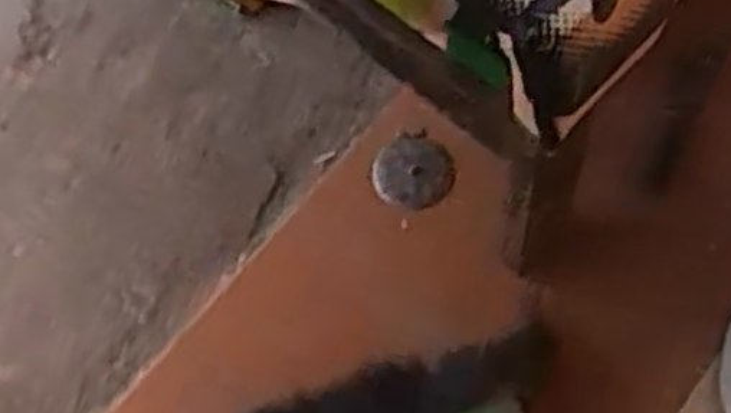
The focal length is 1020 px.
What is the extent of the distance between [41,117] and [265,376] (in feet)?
1.219

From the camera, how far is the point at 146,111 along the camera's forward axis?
1.059 metres

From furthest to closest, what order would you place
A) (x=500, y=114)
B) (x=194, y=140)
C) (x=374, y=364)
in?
(x=194, y=140) > (x=374, y=364) > (x=500, y=114)

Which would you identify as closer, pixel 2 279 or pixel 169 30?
pixel 2 279

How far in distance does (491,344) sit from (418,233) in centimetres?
15.3

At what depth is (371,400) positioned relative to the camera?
90.3 cm

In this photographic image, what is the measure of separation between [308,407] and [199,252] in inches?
6.93

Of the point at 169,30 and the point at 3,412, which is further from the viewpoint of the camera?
the point at 169,30

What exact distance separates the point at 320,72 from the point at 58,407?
0.404m

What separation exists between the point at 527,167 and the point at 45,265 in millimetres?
468

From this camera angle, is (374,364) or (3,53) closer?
(374,364)

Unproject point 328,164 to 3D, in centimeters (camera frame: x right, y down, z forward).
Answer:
(-3.6, -4.1, 100.8)

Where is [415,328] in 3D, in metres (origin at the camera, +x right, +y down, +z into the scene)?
(0.046, 0.113, 0.944)

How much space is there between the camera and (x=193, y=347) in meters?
0.955

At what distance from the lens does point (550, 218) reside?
0.958 metres

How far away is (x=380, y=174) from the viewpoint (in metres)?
1.002

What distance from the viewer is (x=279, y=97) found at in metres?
1.031

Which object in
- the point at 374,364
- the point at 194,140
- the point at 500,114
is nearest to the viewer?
the point at 500,114

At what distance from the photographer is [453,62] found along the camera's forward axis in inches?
33.33

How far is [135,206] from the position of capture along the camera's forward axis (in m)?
0.996

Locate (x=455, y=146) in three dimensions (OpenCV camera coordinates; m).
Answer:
(0.087, -0.058, 0.976)

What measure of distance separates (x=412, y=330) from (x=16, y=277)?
1.252ft

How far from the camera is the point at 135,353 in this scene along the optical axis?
3.100 feet
